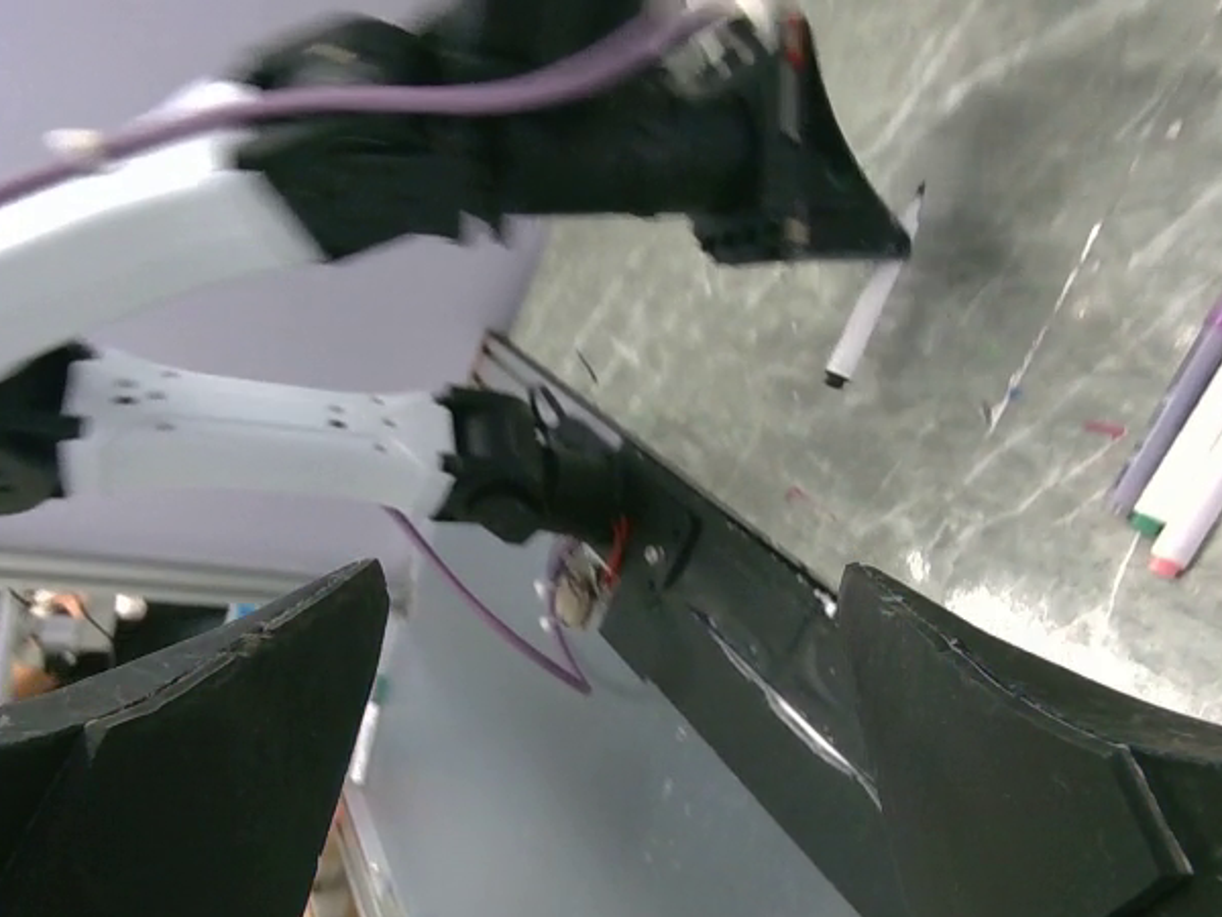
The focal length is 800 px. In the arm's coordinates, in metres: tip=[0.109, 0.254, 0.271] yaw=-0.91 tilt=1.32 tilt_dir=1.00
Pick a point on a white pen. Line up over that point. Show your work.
White pen: at (858, 327)
Where the gripper would land: (1171, 651)
Error right in the image ≈ -0.104 m
Error up in the image ≈ 0.167 m
Image right, in the arm's axes = (cos(yaw), sin(yaw)) = (cos(-0.91), sin(-0.91)) = (0.614, -0.790)
Image up, in the arm's axes = (-sin(yaw), cos(yaw)) = (0.790, 0.614)
Move = error right × image right + error up × image up = -0.104 × (0.614, -0.790) + 0.167 × (0.790, 0.614) = (0.068, 0.185) m
Target = tip + move = (0.109, 0.254) + (0.068, 0.185) = (0.177, 0.439) m
Length of the move = √(0.068² + 0.185²) = 0.197 m
Lined up already (within 0.02 m)? 0.197 ≥ 0.02, so no
